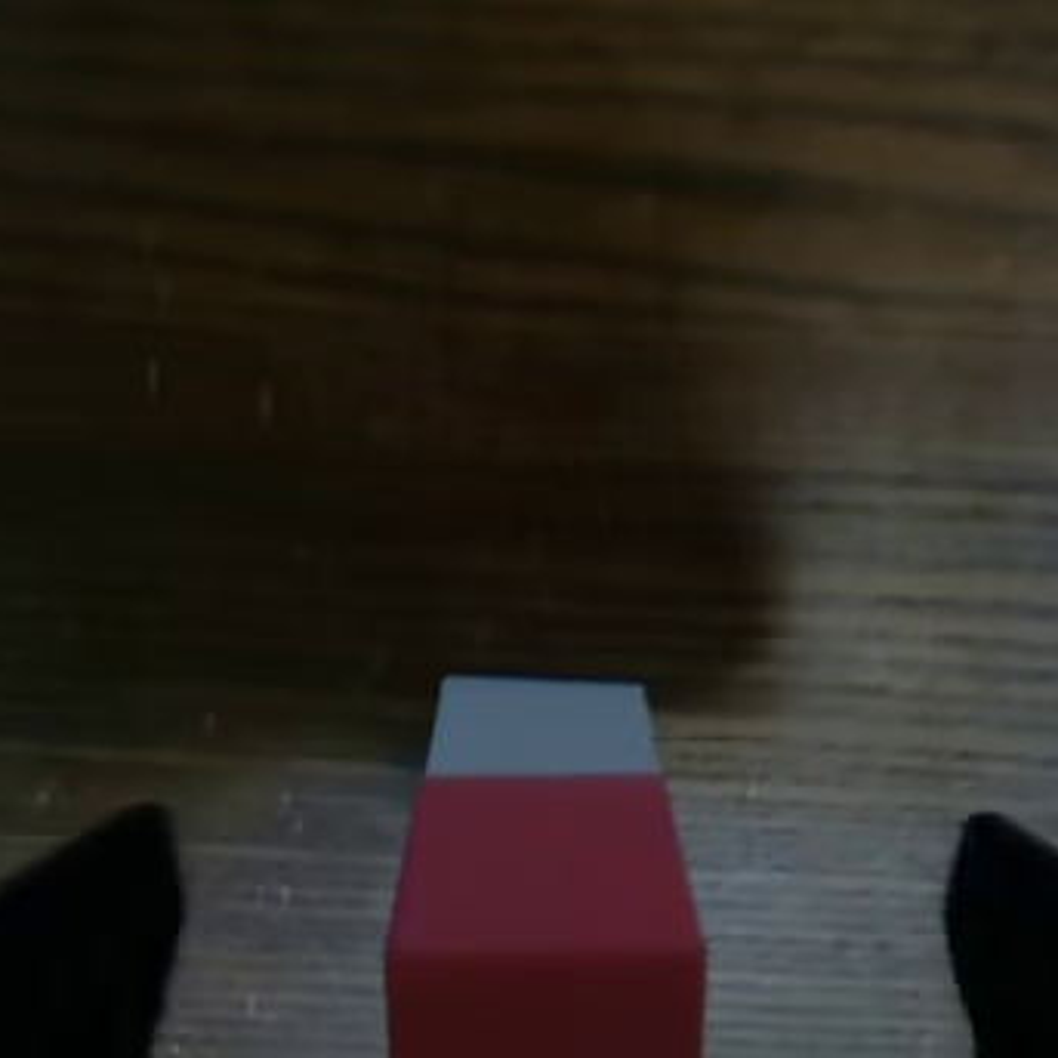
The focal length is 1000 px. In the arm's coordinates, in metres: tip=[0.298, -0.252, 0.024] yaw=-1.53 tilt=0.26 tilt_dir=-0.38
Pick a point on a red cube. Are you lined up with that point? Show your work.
Red cube: pixel (547, 920)
Going straight down, the gripper lands at: (554, 875)
Offset right in the picture ≈ -0.002 m
Offset up in the picture ≈ 0.006 m (as if seen from straight overhead; perspective puts the point's pixel below the landing spot)
Picture right, in the arm's axes = (cos(yaw), sin(yaw)) = (cos(-1.53), sin(-1.53)) = (0.041, -0.999)
Picture up, in the arm's axes = (-sin(yaw), cos(yaw)) = (0.999, 0.041)
Move = offset right × picture right + offset up × picture up = -0.002 × (0.041, -0.999) + 0.006 × (0.999, 0.041) = (0.006, 0.002) m
Goal = tip + move = (0.298, -0.252) + (0.006, 0.002) = (0.304, -0.250) m
Length of the move = √(0.006² + 0.002²) = 0.006 m
Lined up (within 0.02 m)? 0.006 < 0.02, so yes
